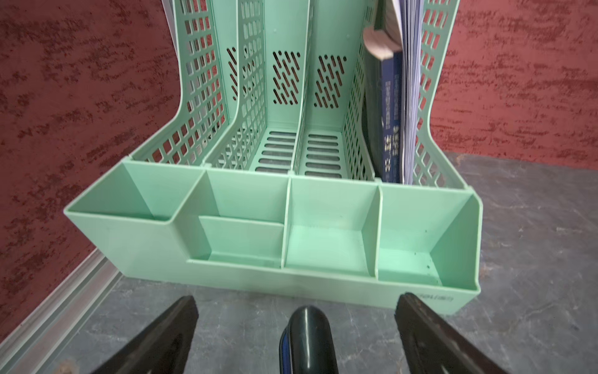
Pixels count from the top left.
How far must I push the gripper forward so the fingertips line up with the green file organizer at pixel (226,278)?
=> 2.9 inches.
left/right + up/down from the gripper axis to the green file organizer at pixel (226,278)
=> Left 2.5 inches, down 2.8 inches.
